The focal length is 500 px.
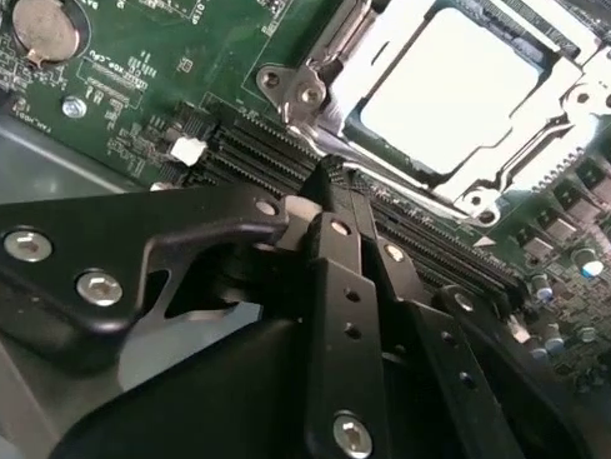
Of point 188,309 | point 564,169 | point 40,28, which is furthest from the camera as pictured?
point 564,169

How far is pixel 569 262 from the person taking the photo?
19.7 centimetres

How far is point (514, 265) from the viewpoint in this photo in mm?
200

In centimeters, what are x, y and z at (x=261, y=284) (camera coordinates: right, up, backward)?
(-1.0, -1.2, -11.1)

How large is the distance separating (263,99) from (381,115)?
39mm

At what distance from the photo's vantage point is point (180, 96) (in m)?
0.164

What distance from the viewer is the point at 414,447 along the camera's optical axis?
0.243 feet

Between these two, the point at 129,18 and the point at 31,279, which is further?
the point at 129,18

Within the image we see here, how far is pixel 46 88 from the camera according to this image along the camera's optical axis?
0.165 metres

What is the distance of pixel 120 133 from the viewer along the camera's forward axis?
0.570 ft

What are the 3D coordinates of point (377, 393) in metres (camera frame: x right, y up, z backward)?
(0.010, -0.024, -0.072)

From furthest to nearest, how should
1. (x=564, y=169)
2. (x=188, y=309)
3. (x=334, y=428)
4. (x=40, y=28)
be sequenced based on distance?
1. (x=564, y=169)
2. (x=40, y=28)
3. (x=188, y=309)
4. (x=334, y=428)

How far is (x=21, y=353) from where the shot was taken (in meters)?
0.067

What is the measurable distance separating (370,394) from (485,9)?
0.385 ft

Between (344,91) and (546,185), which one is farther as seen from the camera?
(546,185)

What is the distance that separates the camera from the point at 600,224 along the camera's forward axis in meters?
0.185

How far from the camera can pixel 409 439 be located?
7.5 centimetres

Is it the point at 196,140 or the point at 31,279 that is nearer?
the point at 31,279

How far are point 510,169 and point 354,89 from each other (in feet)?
0.201

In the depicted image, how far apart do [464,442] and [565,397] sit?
0.041m

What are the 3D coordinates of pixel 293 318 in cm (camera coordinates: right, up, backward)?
(-0.2, -1.6, -9.1)

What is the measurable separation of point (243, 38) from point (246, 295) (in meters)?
0.085

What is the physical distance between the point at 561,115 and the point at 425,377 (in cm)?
11.2
